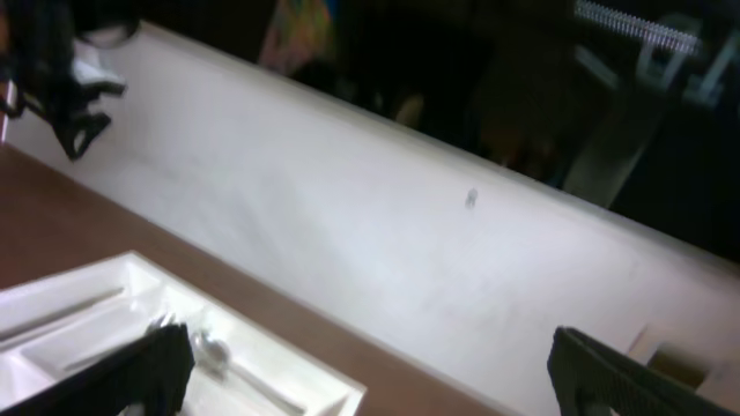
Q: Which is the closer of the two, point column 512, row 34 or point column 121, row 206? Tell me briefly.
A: Closer: point column 512, row 34
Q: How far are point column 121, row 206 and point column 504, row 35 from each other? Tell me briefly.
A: About 83.2 cm apart.
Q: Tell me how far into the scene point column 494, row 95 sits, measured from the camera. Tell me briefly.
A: Depth: 60.2 cm.
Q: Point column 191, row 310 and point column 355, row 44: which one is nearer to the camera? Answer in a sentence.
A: Point column 191, row 310 is closer to the camera.
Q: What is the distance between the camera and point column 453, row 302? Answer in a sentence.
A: That's 66.8 cm.
